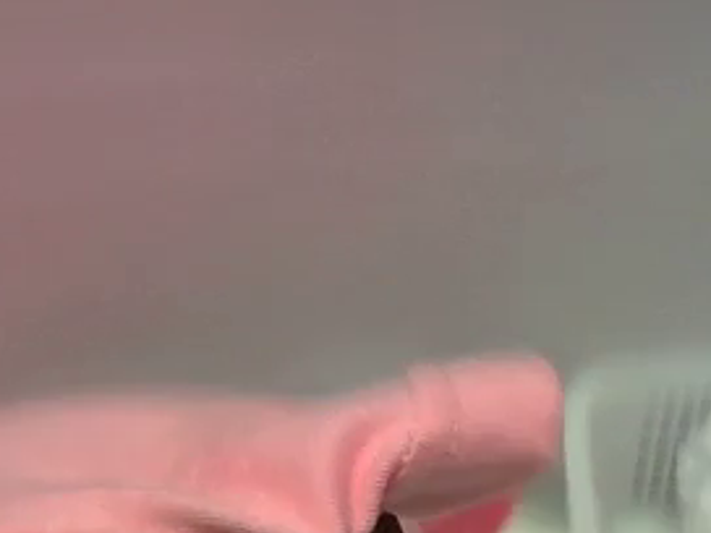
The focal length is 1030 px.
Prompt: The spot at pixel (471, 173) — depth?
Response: 0.469 m

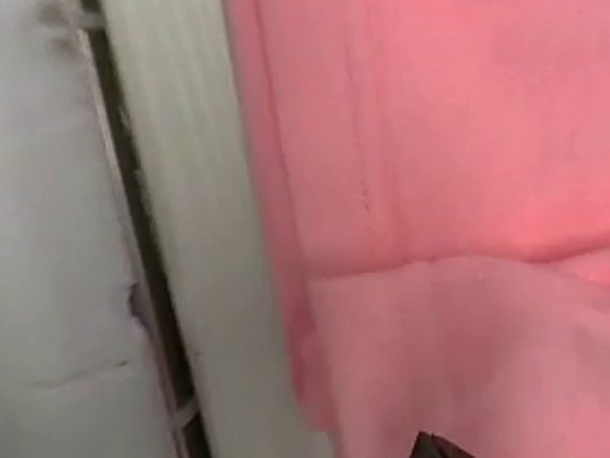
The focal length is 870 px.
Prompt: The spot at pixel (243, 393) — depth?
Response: 0.198 m

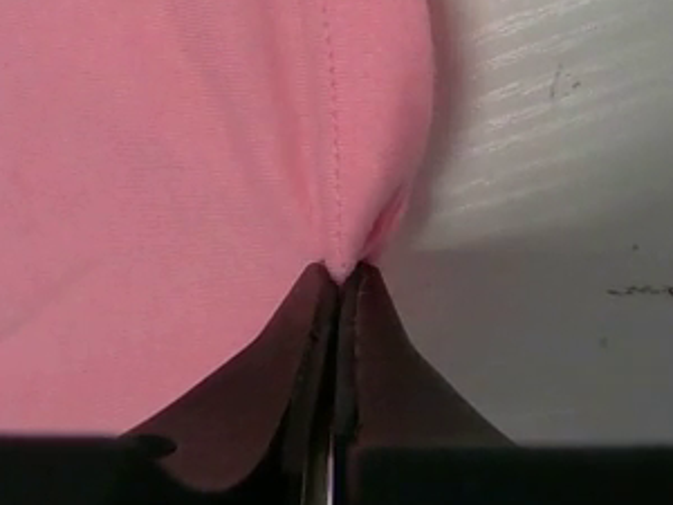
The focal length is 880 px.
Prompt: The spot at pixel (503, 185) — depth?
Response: 0.149 m

